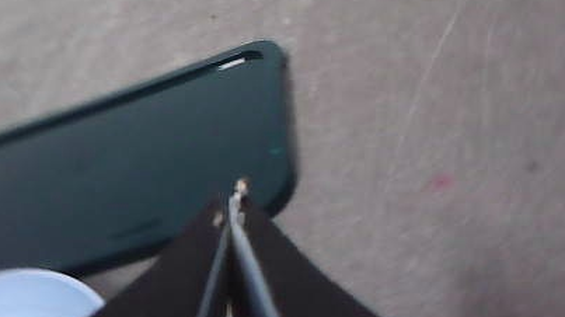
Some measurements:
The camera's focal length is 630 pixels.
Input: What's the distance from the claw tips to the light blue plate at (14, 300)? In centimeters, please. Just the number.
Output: 21.8
